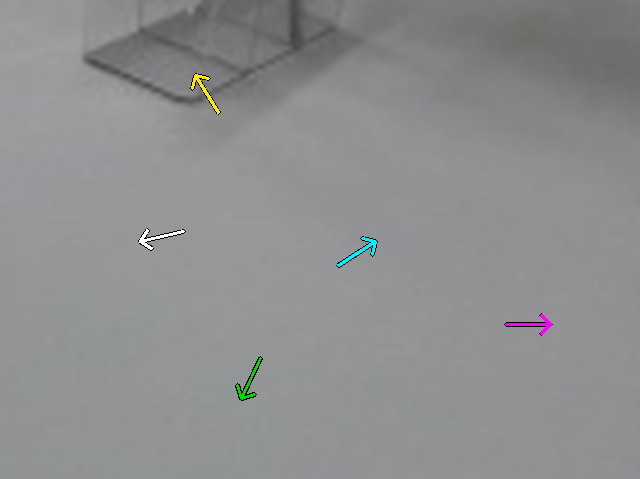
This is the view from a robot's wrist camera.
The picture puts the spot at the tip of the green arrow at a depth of 266 millimetres.
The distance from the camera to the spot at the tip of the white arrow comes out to 315 millimetres.
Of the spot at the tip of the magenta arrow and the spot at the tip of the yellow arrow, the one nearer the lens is the spot at the tip of the magenta arrow.
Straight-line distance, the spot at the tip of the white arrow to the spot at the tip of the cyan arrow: 79 millimetres.
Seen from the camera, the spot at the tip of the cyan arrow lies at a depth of 345 millimetres.
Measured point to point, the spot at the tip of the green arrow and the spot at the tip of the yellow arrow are 169 millimetres apart.
